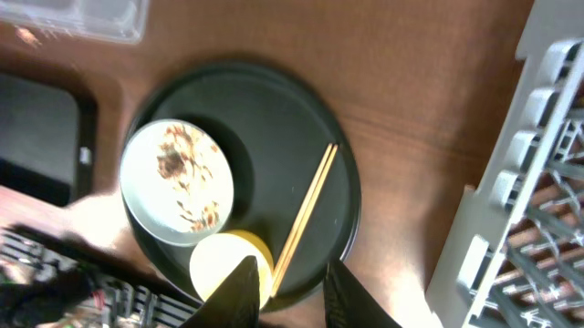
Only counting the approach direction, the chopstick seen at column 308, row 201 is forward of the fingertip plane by 27.5 cm.
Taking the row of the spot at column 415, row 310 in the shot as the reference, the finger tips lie above it.
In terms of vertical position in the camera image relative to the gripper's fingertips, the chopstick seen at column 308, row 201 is further up.
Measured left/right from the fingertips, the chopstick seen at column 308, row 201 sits 2.5 cm right.
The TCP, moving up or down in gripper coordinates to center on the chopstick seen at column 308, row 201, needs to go 14.5 cm down.
